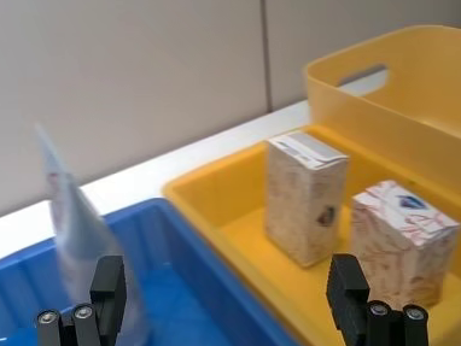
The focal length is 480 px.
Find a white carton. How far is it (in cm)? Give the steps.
Position in the image: (402, 239)
Edge pixels: (351, 231), (449, 262)
Span in the image = √((449 − 351)² + (262 − 231)²) = 103 px
Real span ≈ 6.5 cm
Depth = focal length × real span / span in the image = 480 × 6.5 / 103 = 30.3 cm
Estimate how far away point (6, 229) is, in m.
0.498
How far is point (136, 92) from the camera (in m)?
0.550
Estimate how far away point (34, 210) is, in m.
0.523
